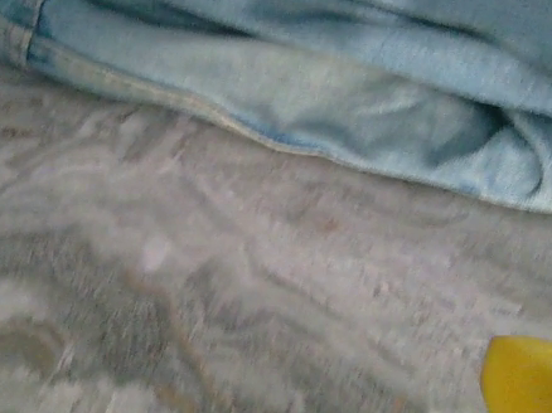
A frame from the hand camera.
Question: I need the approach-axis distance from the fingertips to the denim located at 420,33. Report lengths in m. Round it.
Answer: 0.12 meters

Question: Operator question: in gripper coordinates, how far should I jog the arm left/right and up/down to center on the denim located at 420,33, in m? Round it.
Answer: 0.07 meters to the right, 0.04 meters up

